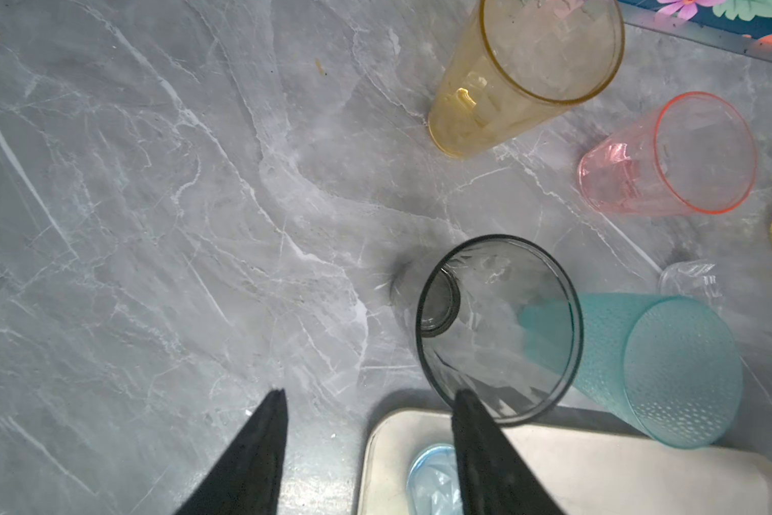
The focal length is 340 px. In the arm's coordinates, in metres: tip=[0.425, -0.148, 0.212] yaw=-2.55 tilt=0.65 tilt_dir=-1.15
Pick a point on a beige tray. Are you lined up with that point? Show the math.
Beige tray: at (607, 476)
Spot straight below the gripper: (339, 324)
Gap right in the image ≈ 0.234 m
Gap up in the image ≈ -0.125 m
Image right, in the arm's axes = (cos(yaw), sin(yaw)) = (cos(-2.55), sin(-2.55)) = (-0.830, -0.558)
Image up, in the arm's axes = (-sin(yaw), cos(yaw)) = (0.558, -0.830)
Move = gap right × image right + gap up × image up = 0.234 × (-0.830, -0.558) + (-0.125) × (0.558, -0.830) = (-0.264, -0.027) m
Target = tip + move = (0.425, -0.148) + (-0.264, -0.027) = (0.161, -0.175) m
Length of the move = √((-0.264)² + (-0.027)²) = 0.265 m
Lined up (within 0.02 m)? 0.265 ≥ 0.02, so no
